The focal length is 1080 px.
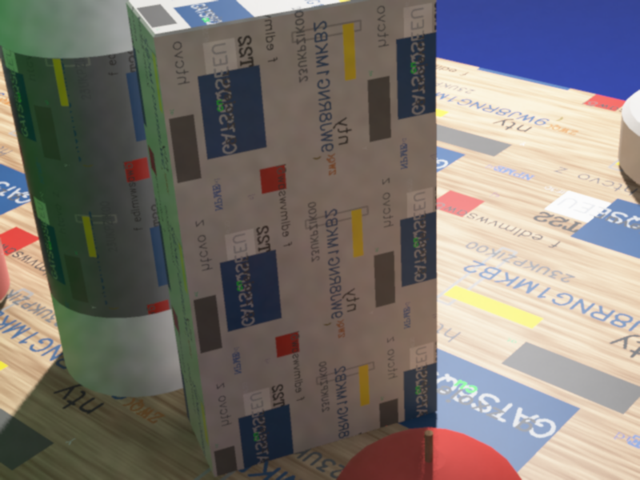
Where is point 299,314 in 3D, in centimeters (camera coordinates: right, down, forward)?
(-0.7, 2.7, 38.8)

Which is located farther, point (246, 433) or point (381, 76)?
point (246, 433)

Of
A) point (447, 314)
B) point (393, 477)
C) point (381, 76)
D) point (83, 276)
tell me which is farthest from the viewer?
point (447, 314)

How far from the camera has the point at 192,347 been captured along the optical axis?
15.21 inches

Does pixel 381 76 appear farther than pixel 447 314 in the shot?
No

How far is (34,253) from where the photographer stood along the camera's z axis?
22.29 inches

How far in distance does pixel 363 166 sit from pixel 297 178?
0.02 m

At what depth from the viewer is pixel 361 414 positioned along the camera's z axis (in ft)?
1.38

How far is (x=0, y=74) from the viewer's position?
803 mm

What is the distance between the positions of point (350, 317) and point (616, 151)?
29.7cm

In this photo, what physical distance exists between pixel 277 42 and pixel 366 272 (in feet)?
0.31

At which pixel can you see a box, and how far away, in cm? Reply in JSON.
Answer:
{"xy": [294, 214], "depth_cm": 36.8}

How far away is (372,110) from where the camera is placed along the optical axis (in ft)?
1.18

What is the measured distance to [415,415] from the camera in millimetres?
431

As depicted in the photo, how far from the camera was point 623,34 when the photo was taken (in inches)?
134.78

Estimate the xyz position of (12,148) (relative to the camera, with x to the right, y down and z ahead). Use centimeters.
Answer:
(-19.5, -5.8, 68.5)

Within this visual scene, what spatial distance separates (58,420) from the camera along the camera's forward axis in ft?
1.46

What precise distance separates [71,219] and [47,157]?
0.03m
